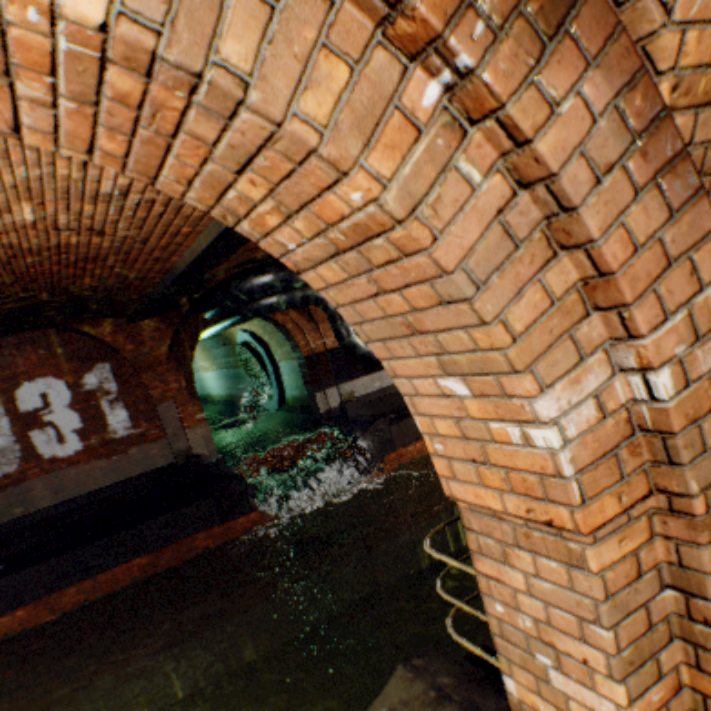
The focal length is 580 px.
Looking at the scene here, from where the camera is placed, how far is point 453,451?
2012 mm

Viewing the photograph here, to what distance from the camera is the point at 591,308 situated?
5.15ft

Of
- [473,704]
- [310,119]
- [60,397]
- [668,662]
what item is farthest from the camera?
[60,397]

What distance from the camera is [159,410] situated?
15211mm

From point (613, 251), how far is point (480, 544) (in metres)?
1.20

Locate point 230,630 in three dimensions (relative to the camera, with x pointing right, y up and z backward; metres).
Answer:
(-3.01, -6.68, -13.56)

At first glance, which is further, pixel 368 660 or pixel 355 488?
pixel 355 488

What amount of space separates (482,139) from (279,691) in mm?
14454

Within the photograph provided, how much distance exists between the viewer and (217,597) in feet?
44.3

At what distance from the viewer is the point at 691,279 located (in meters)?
1.55

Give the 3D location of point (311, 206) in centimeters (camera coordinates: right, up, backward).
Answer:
(-10, 36, -153)

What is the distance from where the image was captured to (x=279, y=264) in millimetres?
12547

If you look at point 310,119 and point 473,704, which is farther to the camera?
point 473,704

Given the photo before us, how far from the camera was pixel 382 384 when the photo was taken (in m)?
18.3

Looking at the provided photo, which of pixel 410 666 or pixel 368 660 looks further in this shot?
pixel 368 660

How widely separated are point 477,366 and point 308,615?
1453 cm

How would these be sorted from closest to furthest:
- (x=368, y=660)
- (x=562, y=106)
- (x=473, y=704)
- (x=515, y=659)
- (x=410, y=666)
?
(x=562, y=106) → (x=515, y=659) → (x=473, y=704) → (x=410, y=666) → (x=368, y=660)

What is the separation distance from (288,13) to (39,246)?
20.1ft

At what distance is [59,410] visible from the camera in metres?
14.4

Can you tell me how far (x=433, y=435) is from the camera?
6.85 feet

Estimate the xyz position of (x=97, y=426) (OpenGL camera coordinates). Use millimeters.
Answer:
(-6352, -1856, -14769)

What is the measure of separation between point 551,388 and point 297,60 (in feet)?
3.17

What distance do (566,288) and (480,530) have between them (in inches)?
39.5
